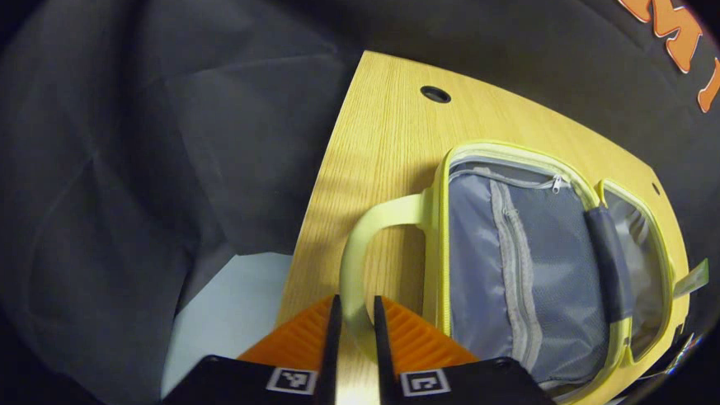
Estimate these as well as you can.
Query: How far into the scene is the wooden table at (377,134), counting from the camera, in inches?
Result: 13.1
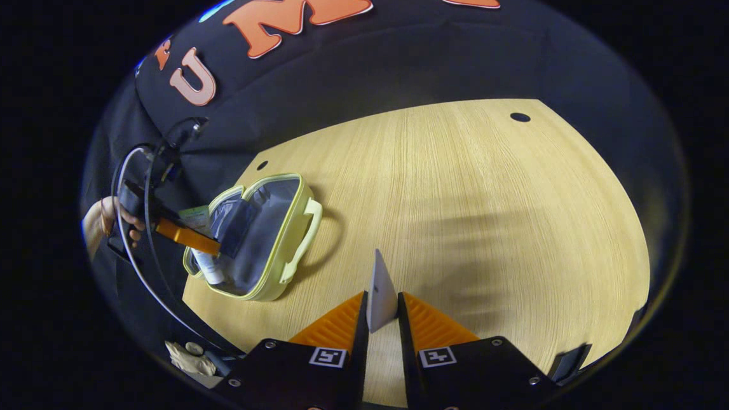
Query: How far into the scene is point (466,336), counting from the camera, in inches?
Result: 2.9
